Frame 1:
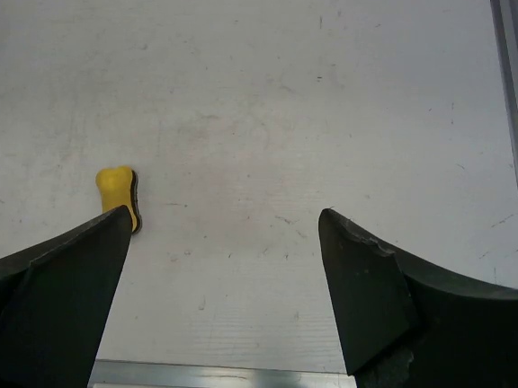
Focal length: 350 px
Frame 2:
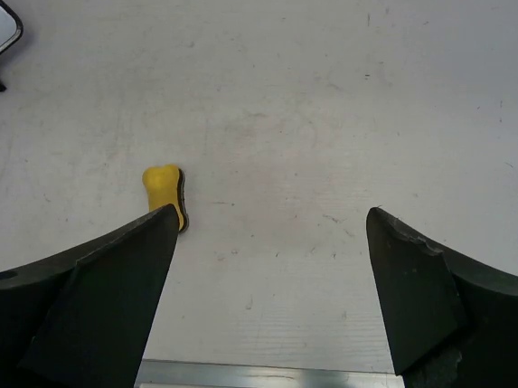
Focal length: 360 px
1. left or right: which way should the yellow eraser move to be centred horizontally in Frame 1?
Right
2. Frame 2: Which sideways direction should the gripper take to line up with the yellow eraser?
Left
